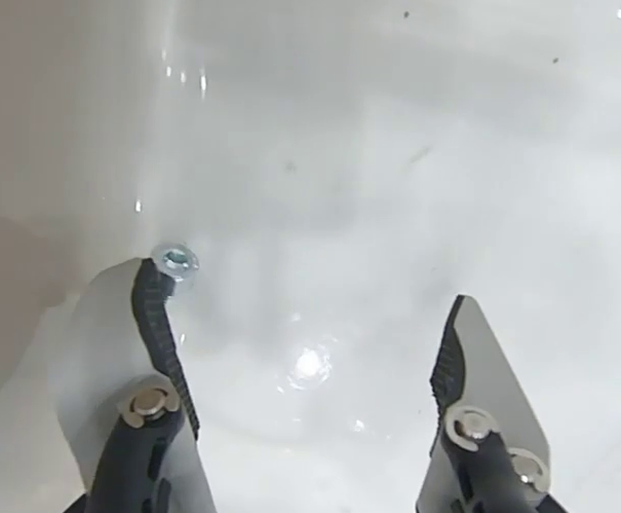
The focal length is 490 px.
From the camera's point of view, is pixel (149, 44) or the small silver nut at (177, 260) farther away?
The small silver nut at (177, 260).
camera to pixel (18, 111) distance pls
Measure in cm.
11.9 centimeters.
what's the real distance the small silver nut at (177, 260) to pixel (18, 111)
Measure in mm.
53 millimeters.
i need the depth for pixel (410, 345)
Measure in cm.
14.9 centimeters.
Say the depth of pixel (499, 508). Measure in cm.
7.2 centimeters.
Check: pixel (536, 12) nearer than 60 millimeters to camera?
Nope.
